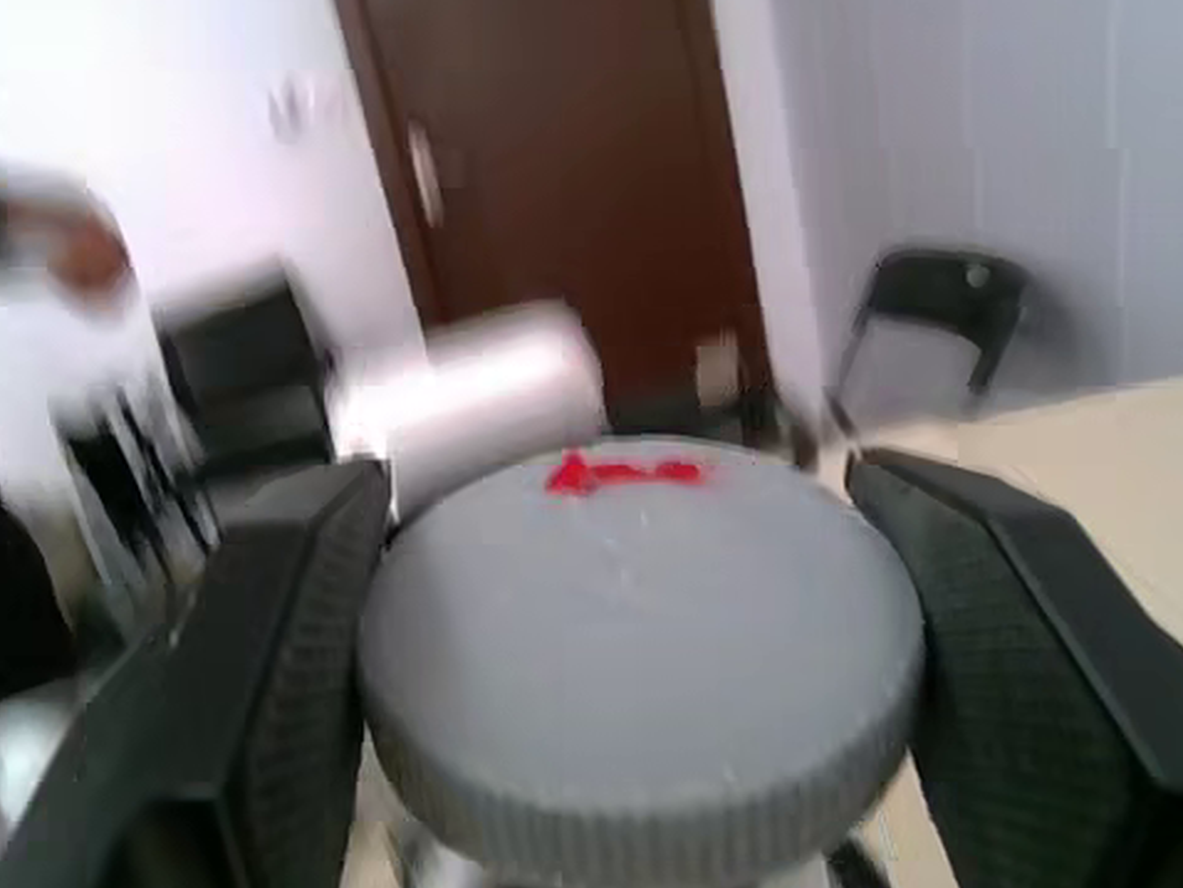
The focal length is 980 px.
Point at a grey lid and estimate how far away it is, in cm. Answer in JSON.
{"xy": [642, 691], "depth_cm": 7.7}
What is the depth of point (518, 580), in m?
0.089
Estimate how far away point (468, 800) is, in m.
0.072
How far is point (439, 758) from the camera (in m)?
0.074
